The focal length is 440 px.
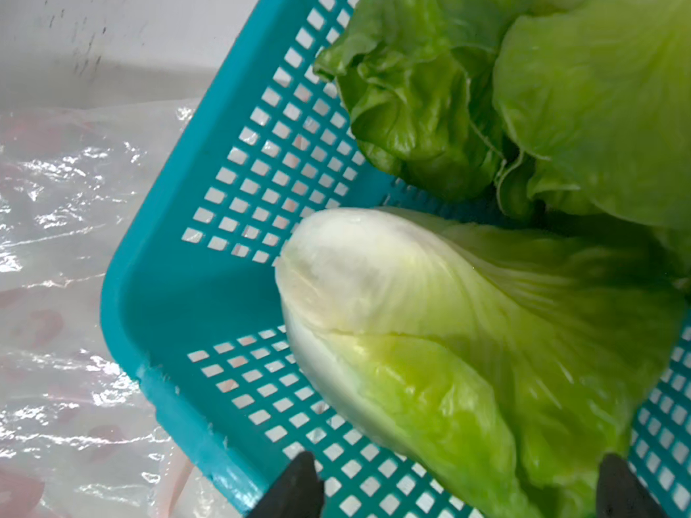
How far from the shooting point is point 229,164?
0.232 m

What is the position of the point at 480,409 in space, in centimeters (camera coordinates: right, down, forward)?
(4.9, 5.0, 15.4)

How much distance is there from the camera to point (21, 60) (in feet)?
1.630

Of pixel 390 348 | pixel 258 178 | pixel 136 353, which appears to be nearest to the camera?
pixel 390 348

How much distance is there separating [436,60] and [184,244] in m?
0.146

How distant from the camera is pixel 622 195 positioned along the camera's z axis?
0.413 feet

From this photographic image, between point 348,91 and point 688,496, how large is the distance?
198 mm

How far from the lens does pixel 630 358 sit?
0.484 feet

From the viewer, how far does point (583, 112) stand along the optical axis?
0.138 metres

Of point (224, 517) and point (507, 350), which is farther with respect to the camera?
point (224, 517)

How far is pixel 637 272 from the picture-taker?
15.7 cm

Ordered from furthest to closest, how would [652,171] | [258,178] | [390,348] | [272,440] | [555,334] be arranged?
[258,178] > [272,440] > [390,348] > [555,334] > [652,171]

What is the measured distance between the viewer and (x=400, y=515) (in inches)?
7.35

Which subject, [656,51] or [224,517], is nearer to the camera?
[656,51]

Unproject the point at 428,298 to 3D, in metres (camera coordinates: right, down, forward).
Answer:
(0.034, 0.014, 0.175)

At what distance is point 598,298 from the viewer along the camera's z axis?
156 millimetres

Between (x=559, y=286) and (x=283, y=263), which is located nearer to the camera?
(x=559, y=286)

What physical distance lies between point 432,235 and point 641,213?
0.081m

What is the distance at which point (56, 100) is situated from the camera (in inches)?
18.19

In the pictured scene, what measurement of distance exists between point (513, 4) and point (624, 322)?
130mm

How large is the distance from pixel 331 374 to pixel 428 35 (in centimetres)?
13.5

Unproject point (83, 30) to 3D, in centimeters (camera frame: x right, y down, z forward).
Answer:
(-23.0, -19.7, 46.2)

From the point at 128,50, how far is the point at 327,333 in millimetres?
354
